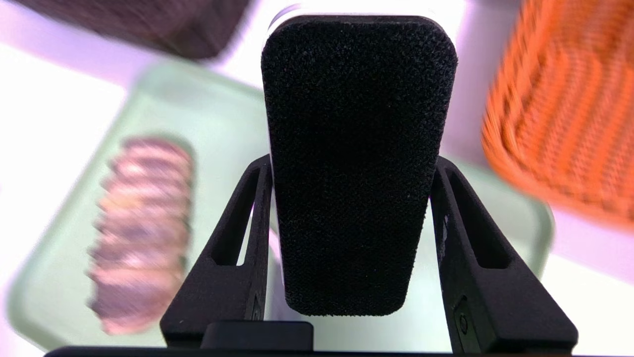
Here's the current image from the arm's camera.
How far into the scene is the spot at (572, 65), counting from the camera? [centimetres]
26.5 centimetres
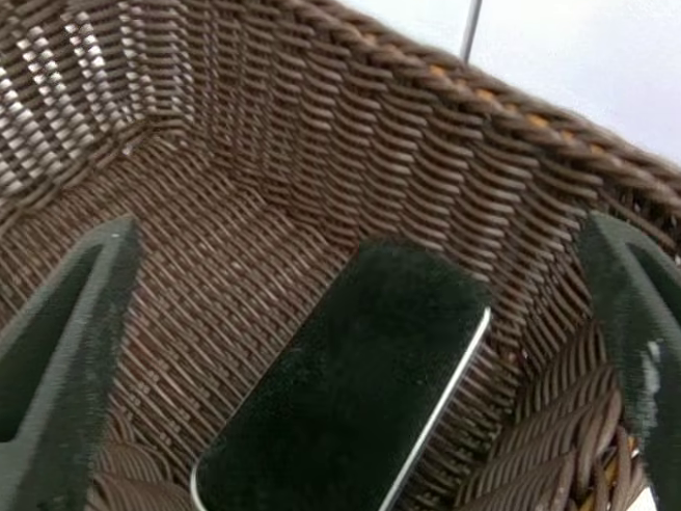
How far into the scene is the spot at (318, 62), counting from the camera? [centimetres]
27.2 centimetres
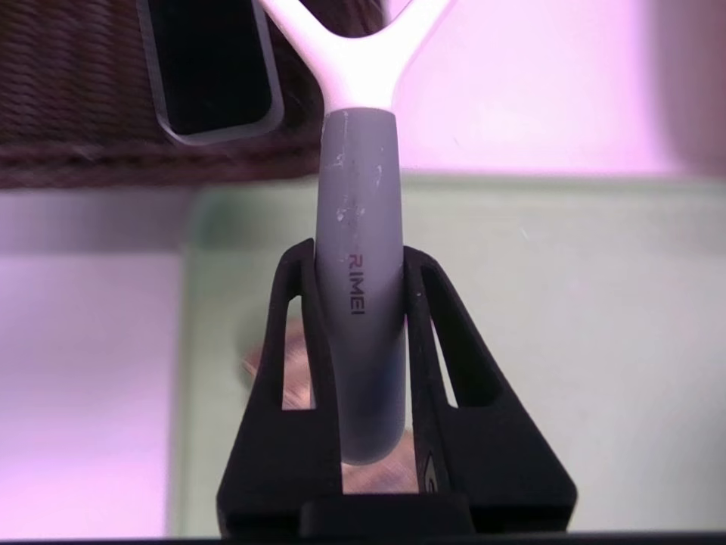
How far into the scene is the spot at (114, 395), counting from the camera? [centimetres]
25.1 centimetres
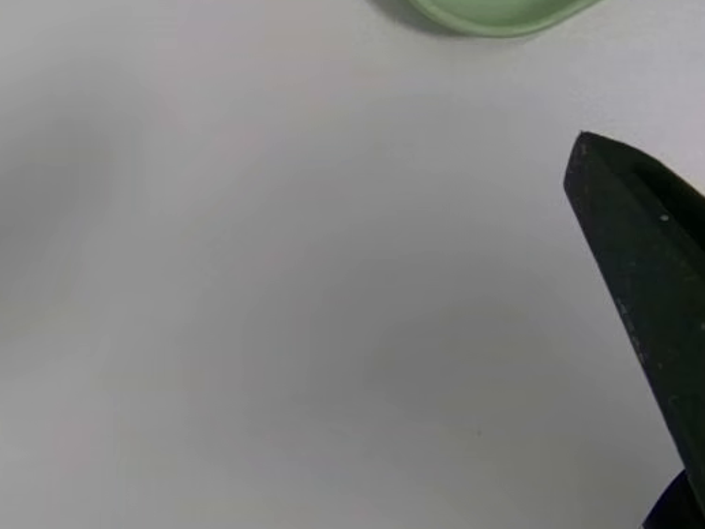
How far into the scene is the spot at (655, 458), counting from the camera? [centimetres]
29.8 centimetres
